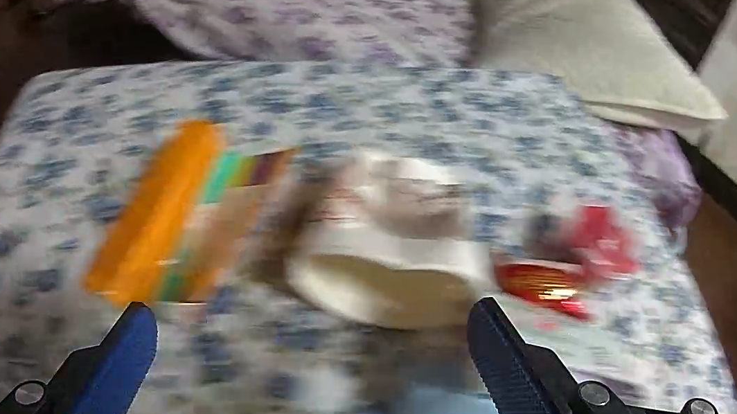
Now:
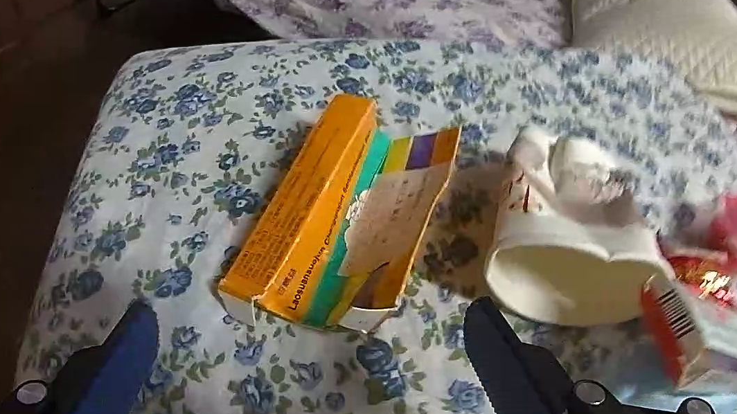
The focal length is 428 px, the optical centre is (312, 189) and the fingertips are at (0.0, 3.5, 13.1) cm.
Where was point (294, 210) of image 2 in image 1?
[142, 220]
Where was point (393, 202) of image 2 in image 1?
[232, 214]
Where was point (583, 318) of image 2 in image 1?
[408, 321]
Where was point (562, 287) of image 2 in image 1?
[389, 293]
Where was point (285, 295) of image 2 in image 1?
[130, 292]
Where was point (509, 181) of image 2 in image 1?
[321, 196]
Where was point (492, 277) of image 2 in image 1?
[308, 282]
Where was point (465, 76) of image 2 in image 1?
[324, 96]
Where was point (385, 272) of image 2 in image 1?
[210, 274]
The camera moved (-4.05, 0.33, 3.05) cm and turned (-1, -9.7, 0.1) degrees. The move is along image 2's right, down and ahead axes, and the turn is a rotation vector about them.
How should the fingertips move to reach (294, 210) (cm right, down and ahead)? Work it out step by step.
In image 1: (142, 220)
Lens distortion: too large to triangulate
Depth by eye ≈ 16.8 cm
Right of the camera = (x - centre x) · depth / focal length = (294 - 312) · 16.8 / 428 = -0.7 cm
Down from the camera = (y - centre y) · depth / focal length = (210 - 189) · 16.8 / 428 = 0.8 cm
Offset = (right, down, depth) - fingertips = (-0.7, 0.8, 16.8) - (0.0, 3.5, 13.1) = (-0.7, -2.7, 3.7) cm
Between the fingers? no
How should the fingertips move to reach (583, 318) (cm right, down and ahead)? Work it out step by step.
In image 1: (408, 321)
Lens distortion: too large to triangulate
Depth by eye ≈ 14.5 cm
Right of the camera ≈ 11.2 cm
Down from the camera ≈ 5.4 cm
Offset = (right, down, depth) - fingertips = (11.2, 5.4, 14.5) - (0.0, 3.5, 13.1) = (11.2, 1.9, 1.4) cm
Between the fingers? no
